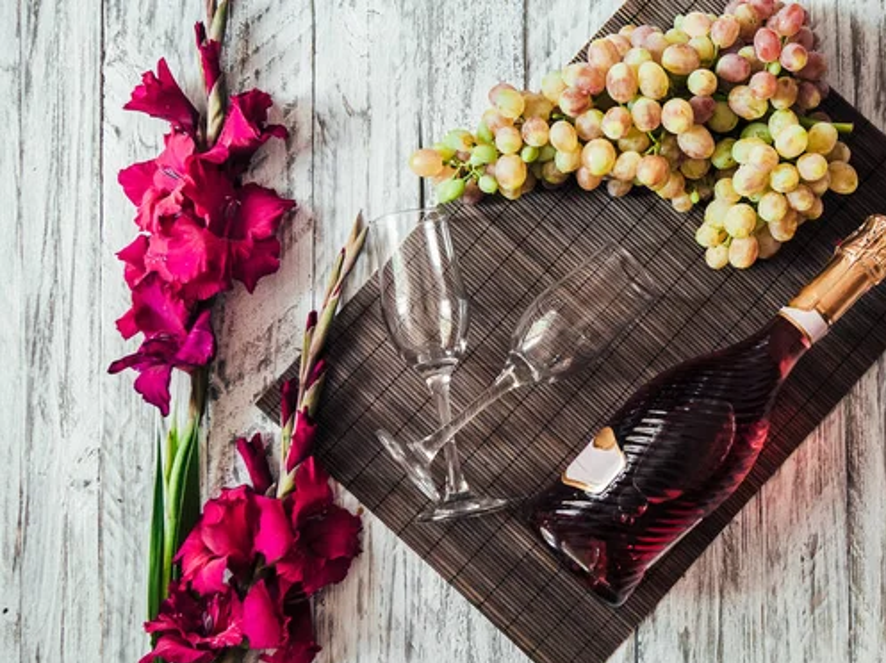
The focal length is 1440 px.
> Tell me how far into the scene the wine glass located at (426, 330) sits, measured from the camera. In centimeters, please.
91.7 cm
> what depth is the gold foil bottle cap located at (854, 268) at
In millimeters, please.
890 mm
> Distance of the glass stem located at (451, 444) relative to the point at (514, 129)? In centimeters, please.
21.5 cm
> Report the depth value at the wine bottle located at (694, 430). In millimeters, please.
927 mm
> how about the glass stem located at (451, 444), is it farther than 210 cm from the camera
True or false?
False
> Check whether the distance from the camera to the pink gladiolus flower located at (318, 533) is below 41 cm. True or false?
False
